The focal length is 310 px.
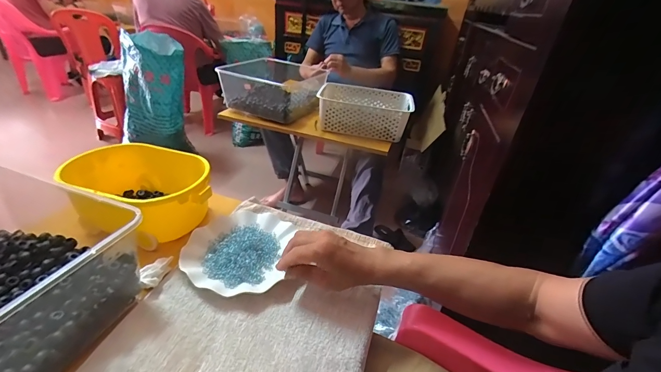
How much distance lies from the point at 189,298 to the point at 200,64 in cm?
177.3

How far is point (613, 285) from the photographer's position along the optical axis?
313 millimetres

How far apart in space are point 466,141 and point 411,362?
0.645 metres

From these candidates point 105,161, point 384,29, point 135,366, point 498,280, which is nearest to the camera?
point 135,366

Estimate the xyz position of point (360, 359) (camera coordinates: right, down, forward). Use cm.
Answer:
(3.8, 21.8, 39.1)

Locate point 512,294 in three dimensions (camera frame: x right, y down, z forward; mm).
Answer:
(239, 142, 406)

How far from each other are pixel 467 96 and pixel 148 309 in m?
1.382

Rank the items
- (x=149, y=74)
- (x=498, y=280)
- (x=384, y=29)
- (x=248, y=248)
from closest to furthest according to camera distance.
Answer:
(x=498, y=280) → (x=248, y=248) → (x=149, y=74) → (x=384, y=29)

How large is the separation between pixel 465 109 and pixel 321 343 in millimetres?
1151

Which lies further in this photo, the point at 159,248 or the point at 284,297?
the point at 159,248

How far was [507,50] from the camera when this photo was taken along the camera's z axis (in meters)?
0.891

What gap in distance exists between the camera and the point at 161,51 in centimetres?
154.1

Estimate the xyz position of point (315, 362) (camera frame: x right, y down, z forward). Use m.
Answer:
(-0.019, 0.217, 0.381)

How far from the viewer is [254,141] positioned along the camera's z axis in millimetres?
1990

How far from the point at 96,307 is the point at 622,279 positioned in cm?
57.1

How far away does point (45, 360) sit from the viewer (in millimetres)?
317

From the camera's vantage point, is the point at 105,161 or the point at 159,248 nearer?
the point at 159,248

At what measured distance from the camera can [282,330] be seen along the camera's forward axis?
1.354 feet

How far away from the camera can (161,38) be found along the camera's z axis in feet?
4.894

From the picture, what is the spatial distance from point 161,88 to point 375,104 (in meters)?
0.980

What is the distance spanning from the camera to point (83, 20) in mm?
1994

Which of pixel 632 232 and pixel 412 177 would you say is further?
pixel 412 177

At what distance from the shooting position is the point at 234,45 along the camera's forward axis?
1.688 meters
